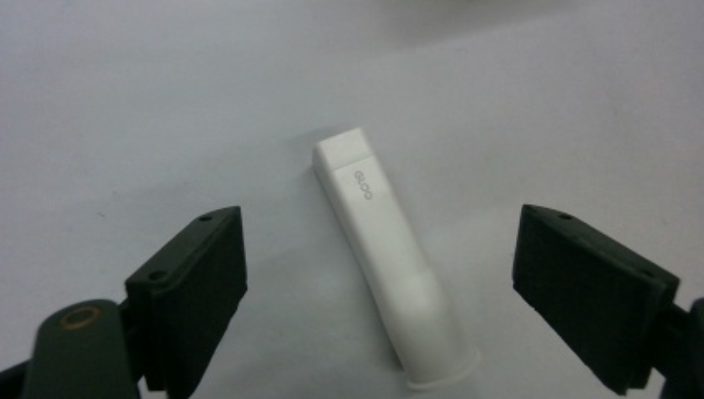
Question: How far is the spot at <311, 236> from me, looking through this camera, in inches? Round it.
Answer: about 6 in

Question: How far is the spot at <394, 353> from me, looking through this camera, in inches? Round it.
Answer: about 5 in

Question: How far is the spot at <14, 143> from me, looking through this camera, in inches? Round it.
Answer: about 5 in

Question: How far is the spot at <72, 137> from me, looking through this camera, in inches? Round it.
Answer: about 5 in

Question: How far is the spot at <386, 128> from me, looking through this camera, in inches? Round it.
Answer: about 6 in

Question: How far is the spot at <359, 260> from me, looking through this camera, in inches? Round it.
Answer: about 5 in

